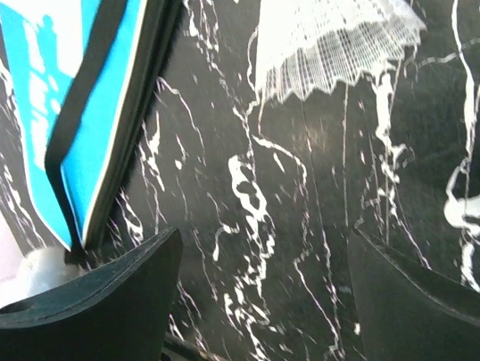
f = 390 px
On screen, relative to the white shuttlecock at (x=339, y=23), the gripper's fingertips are lower.
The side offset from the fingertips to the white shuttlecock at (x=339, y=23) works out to 32 mm right.
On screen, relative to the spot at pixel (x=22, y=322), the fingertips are higher.
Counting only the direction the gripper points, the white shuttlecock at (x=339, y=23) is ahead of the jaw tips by 82 mm.
